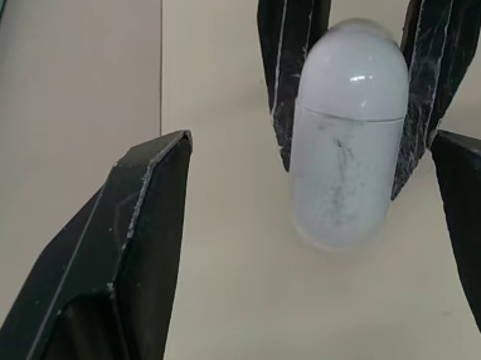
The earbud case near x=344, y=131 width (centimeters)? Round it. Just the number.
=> 2
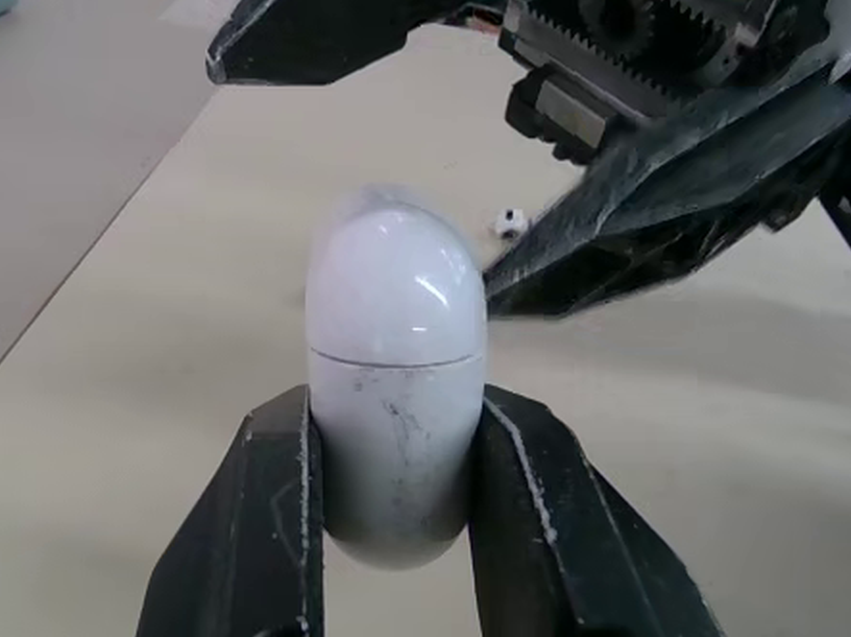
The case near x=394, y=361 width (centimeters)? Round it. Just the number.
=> 2
